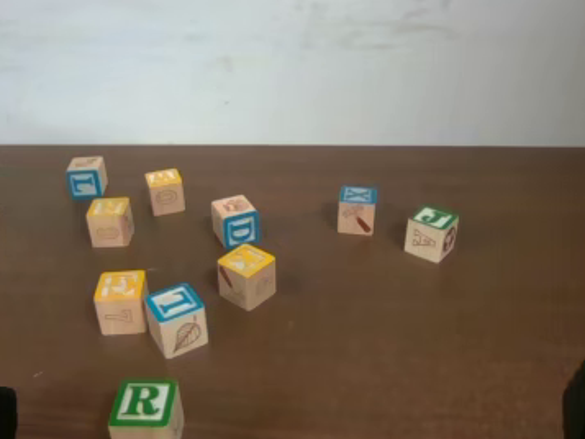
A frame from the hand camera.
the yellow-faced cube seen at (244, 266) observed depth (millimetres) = 369
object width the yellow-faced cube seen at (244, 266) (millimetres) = 41
